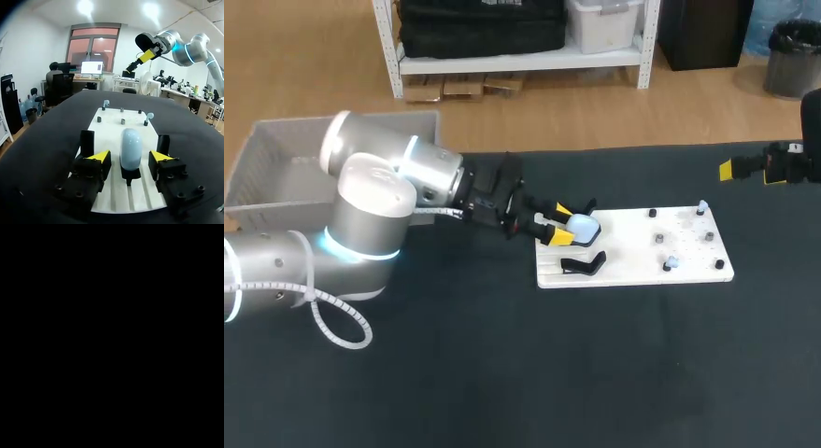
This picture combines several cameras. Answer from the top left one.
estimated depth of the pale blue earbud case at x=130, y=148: 0.10 m
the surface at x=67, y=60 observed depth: 2.55 m
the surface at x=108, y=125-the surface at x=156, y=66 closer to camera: the surface at x=108, y=125
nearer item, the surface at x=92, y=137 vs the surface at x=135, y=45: the surface at x=92, y=137
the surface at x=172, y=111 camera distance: 0.39 m
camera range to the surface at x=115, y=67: 2.48 m
